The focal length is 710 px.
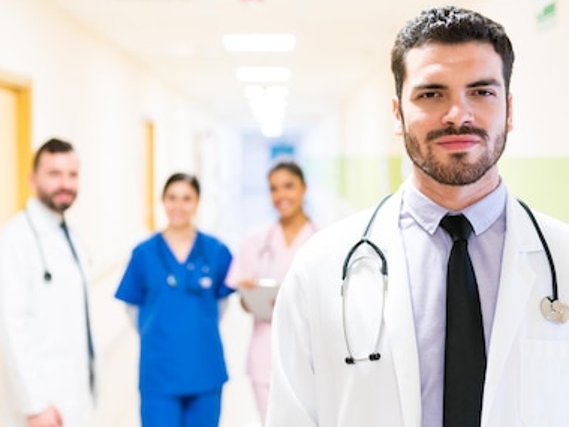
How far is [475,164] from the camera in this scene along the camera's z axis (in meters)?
1.14

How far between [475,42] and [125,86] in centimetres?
567

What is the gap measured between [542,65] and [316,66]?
14.0 feet

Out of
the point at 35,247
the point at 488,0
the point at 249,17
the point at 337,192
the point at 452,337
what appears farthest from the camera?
the point at 337,192

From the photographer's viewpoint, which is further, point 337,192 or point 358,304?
point 337,192

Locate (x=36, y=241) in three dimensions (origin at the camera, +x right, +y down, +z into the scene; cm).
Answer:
(-81, 9, 237)

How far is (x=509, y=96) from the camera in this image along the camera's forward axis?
1235mm

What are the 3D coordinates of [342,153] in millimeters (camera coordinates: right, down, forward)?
(947, -981, 11539)

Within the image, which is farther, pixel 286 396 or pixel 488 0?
pixel 488 0

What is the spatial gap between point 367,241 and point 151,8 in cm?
366

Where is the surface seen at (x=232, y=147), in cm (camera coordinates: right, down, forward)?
(-169, -217, 2341)

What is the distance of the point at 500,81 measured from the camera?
1174 millimetres

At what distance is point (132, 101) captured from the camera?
6.84 metres

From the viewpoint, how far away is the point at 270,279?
280 centimetres

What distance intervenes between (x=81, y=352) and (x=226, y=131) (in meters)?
18.3

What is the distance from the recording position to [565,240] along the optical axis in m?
1.22

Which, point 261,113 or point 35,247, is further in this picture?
point 261,113

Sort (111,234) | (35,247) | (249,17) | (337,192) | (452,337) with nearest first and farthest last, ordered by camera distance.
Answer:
(452,337) → (35,247) → (249,17) → (111,234) → (337,192)

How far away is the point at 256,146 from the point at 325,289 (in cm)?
2836

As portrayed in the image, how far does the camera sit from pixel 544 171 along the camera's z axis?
3071 mm

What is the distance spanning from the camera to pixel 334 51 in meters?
6.16

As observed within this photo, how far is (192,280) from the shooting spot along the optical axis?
2685 millimetres

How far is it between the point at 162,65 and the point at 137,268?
16.0 feet
